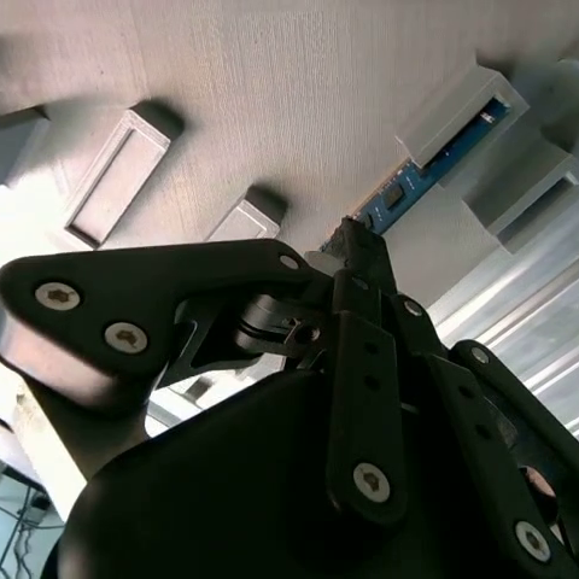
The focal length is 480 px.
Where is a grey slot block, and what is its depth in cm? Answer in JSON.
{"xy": [138, 144], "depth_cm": 16.2}
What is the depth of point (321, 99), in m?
0.164
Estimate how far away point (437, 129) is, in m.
0.149
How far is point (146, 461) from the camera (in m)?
0.062
